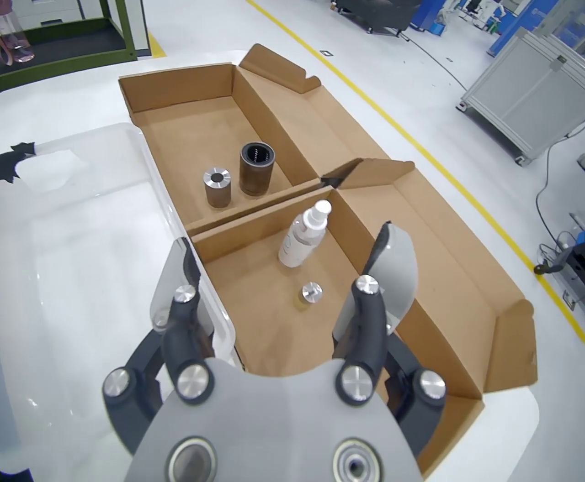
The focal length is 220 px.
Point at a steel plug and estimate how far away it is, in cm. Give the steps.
Pixel: (218, 187)
Opposite edges: (217, 167), (217, 207)
Apparent span = 207 − 167 = 40 px
Physical span ≈ 6.1 cm
Depth = focal length × physical span ÷ apparent span = 220 × 6.1 ÷ 40 = 33.5 cm
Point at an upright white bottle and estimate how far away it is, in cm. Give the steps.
Pixel: (303, 238)
Opposite edges: (291, 224), (320, 241)
Apparent span = √((320 − 291)² + (241 − 224)²) = 34 px
Physical span ≈ 3.9 cm
Depth = focal length × physical span ÷ apparent span = 220 × 3.9 ÷ 34 = 25.2 cm
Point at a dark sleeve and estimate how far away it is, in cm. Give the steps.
Pixel: (256, 169)
Opposite edges: (239, 168), (272, 169)
Apparent span = √((272 − 239)² + (169 − 168)²) = 33 px
Physical span ≈ 4.9 cm
Depth = focal length × physical span ÷ apparent span = 220 × 4.9 ÷ 33 = 32.7 cm
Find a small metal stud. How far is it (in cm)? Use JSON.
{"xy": [312, 292], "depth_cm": 26.7}
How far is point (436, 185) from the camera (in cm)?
153.4
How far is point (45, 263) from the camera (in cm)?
26.6
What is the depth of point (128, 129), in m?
0.267
